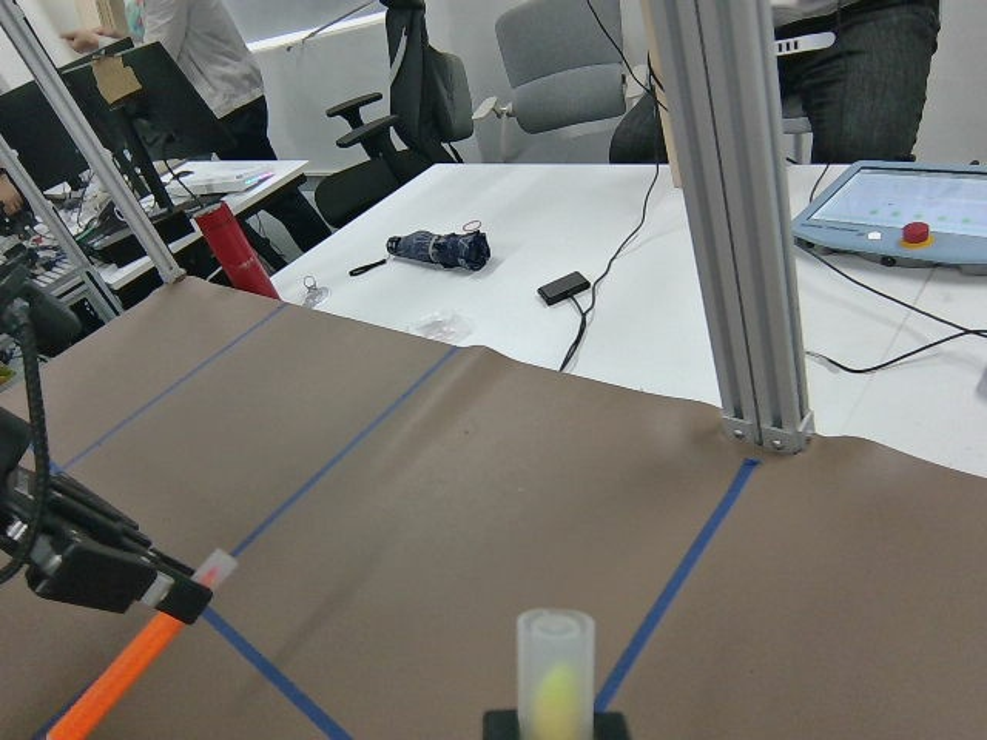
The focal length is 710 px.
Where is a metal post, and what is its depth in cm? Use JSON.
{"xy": [714, 42], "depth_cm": 40.8}
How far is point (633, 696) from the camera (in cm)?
46.7
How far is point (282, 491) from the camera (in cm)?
76.1
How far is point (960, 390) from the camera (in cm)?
71.1
